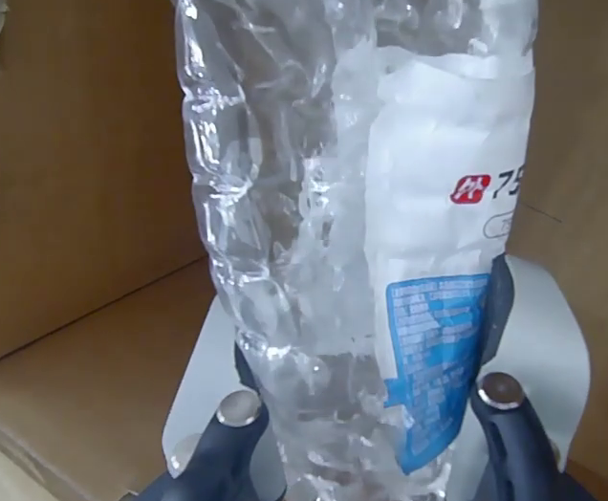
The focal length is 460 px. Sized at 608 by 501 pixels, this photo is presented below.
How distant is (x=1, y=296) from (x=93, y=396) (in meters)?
0.051

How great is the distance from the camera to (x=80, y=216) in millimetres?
197

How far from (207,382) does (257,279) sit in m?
0.024

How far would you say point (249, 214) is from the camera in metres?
0.087

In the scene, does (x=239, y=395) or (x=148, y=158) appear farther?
(x=148, y=158)

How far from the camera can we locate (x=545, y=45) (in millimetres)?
170

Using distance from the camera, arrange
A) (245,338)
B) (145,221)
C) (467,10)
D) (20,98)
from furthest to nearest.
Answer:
(145,221) > (20,98) > (245,338) > (467,10)

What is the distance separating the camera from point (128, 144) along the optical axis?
0.202m

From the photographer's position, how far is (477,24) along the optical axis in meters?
0.072

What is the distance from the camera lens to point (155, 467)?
179mm

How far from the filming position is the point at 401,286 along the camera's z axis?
3.36 inches

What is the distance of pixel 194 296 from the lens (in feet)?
0.837

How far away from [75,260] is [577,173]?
21.1 cm

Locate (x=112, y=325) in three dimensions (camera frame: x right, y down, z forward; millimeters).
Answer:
(-88, 37, 226)

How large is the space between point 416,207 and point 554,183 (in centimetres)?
13.8

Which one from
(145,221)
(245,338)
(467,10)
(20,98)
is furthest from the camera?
(145,221)

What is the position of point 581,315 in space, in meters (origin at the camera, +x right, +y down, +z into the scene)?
(0.129, 0.033, 0.197)

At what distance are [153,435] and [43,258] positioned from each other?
3.16 inches

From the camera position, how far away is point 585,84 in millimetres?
166

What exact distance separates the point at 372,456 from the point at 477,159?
0.070 meters

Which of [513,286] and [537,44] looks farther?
[537,44]

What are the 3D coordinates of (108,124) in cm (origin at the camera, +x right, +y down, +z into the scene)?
(-7.5, -4.6, 19.1)

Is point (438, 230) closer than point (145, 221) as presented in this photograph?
Yes
